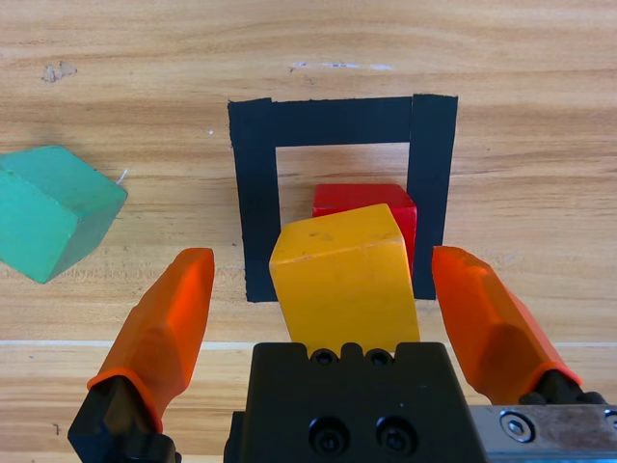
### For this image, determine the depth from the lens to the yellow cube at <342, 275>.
11.2 cm

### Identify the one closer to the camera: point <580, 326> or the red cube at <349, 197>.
the red cube at <349, 197>

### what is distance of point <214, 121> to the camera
17.4 cm

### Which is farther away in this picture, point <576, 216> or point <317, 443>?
point <576, 216>

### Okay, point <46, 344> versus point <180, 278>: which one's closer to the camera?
point <180, 278>

